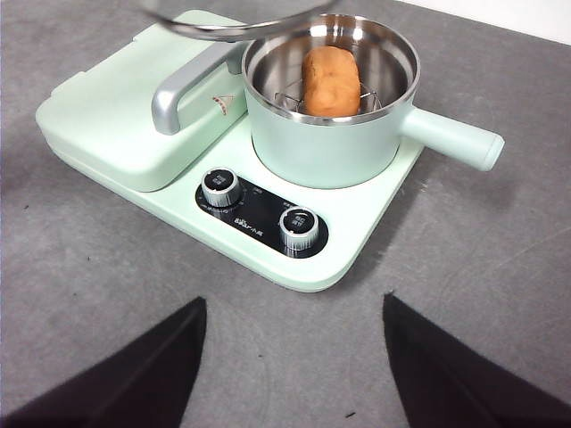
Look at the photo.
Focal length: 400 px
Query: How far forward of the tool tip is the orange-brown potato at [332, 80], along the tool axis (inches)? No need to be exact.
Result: Approximately 10 inches
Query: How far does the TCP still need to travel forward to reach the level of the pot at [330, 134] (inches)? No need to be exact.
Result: Approximately 9 inches
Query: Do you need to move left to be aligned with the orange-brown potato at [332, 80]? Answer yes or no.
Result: No
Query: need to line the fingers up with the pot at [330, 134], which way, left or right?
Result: Right
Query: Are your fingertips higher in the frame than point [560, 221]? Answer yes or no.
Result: No
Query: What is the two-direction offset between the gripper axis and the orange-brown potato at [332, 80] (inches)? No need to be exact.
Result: 1 inch right; 2 inches up
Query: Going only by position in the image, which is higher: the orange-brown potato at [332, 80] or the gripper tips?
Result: The orange-brown potato at [332, 80]
